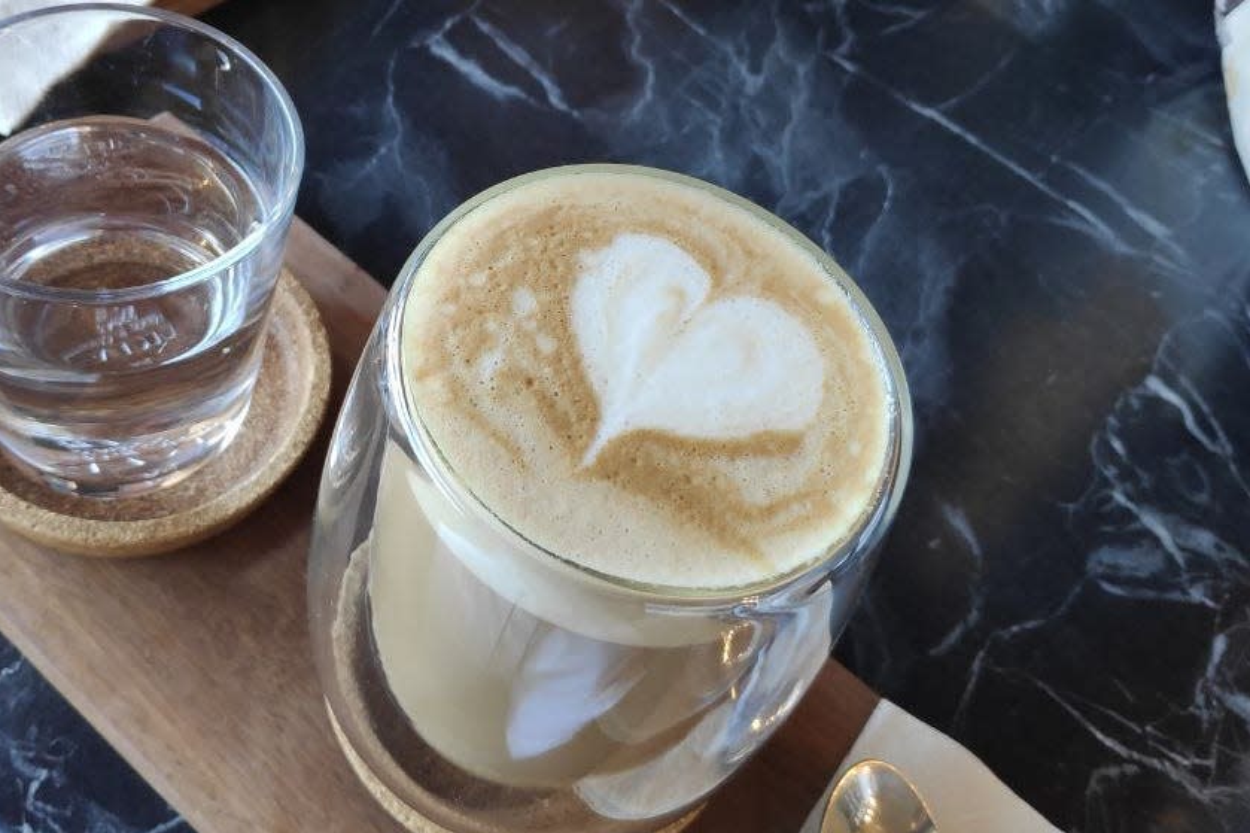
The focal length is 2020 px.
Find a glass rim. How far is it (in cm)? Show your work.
Pixel: (638, 587)
Edge pixels: (388, 324), (902, 489)
Size in the image = sqrt((902 - 388)^2 + (489 - 324)^2) = 540 px
True size: about 9.0 cm
Depth = focal length * true size / size in the image = 2020 * 9.0 / 540 = 33.7 cm
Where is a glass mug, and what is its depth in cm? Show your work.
Pixel: (547, 637)
Edge pixels: (309, 589), (809, 684)
Size in the image = sqrt((809 - 309)^2 + (684 - 589)^2) = 509 px
True size: about 9.3 cm
Depth = focal length * true size / size in the image = 2020 * 9.3 / 509 = 36.9 cm
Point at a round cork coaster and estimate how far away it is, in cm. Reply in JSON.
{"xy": [155, 508], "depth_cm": 41.4}
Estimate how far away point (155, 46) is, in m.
0.424
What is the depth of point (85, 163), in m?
0.439
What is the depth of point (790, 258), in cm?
36.3
